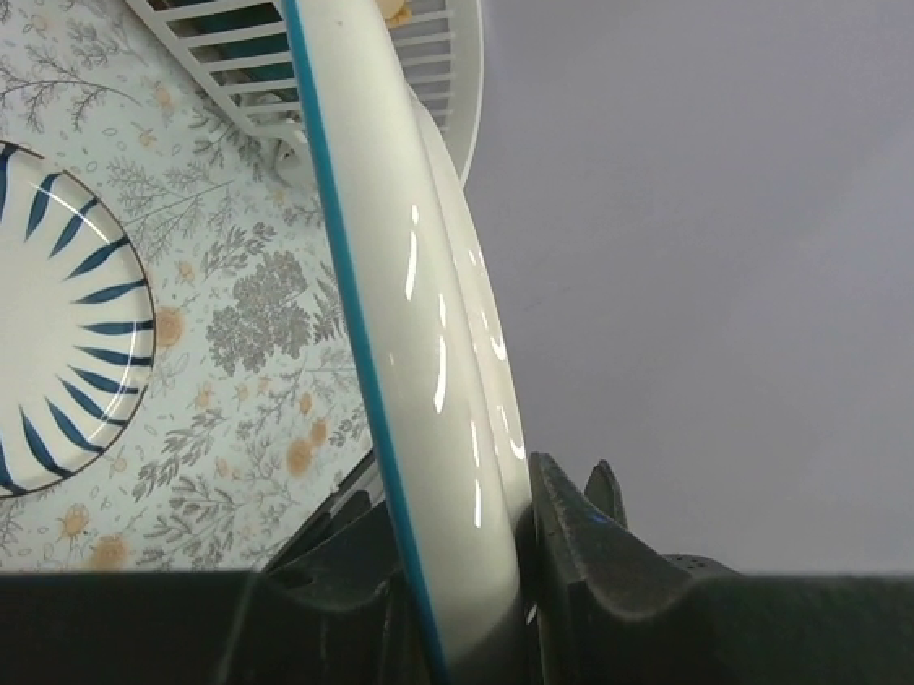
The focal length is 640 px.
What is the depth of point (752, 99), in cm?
63.4
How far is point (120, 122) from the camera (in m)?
0.448
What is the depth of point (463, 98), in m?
0.675
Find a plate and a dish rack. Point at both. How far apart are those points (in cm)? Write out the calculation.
Plate: pixel (75, 322), depth ≈ 40.8 cm
Dish rack: pixel (229, 41), depth ≈ 44.5 cm
Difference in the image plane ≈ 21.9 cm
Depth difference = 44.5 - 40.8 = 3.7 cm
Total distance = sqrt(difference in the image plane^2 + depth difference^2) = sqrt(21.9^2 + 3.7^2) = 22.2 cm
